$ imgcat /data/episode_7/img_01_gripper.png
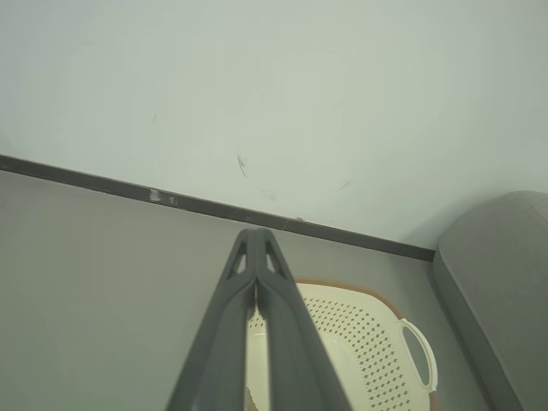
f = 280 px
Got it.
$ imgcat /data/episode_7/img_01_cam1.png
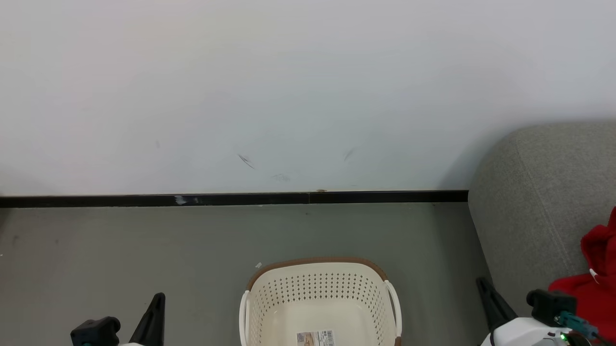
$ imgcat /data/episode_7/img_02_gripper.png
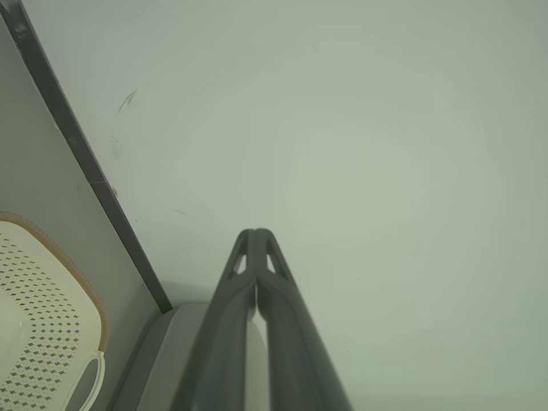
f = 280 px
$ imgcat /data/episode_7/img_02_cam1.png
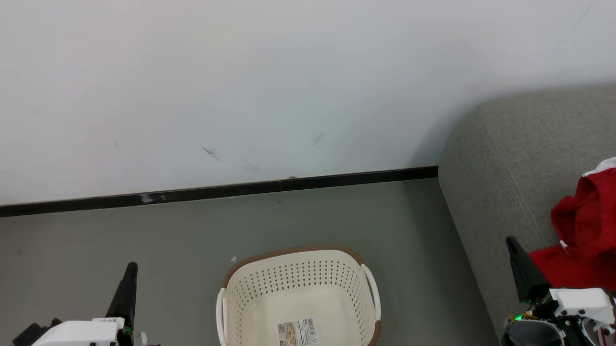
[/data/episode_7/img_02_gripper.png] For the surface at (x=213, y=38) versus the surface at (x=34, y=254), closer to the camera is the surface at (x=34, y=254).
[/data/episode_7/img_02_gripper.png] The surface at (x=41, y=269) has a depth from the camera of 372 millimetres.
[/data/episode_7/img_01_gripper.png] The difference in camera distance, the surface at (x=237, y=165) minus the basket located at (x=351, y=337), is 92 millimetres.
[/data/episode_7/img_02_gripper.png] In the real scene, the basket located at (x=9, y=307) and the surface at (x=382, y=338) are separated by 906 millimetres, point to point.
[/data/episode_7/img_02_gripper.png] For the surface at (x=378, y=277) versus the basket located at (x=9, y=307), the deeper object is the surface at (x=378, y=277).
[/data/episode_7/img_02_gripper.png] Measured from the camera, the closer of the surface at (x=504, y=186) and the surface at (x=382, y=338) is the surface at (x=504, y=186).
